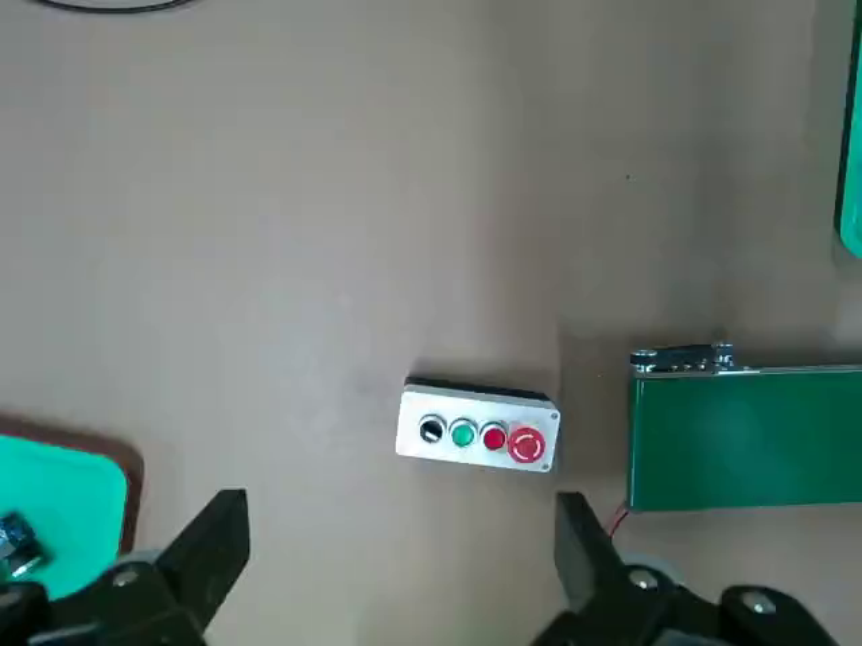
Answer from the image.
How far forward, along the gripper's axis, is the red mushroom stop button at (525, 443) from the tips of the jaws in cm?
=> 37.4 centimetres
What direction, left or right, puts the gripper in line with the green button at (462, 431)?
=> Right
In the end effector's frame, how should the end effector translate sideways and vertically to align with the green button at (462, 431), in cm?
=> Right by 3.2 centimetres; down by 10.4 centimetres
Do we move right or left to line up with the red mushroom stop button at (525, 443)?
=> Right
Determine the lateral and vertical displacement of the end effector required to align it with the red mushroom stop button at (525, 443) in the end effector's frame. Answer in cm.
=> Right by 9.8 centimetres; down by 11.4 centimetres
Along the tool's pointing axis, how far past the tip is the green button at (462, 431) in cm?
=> 38.2 centimetres
